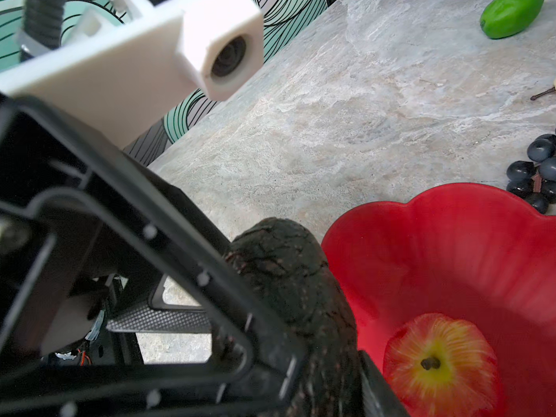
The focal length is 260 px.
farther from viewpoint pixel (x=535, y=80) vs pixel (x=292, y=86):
Pixel (x=292, y=86)
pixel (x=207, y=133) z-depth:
0.54m
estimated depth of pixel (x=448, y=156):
0.29m
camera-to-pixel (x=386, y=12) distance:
0.54m
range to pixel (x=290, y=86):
0.52m
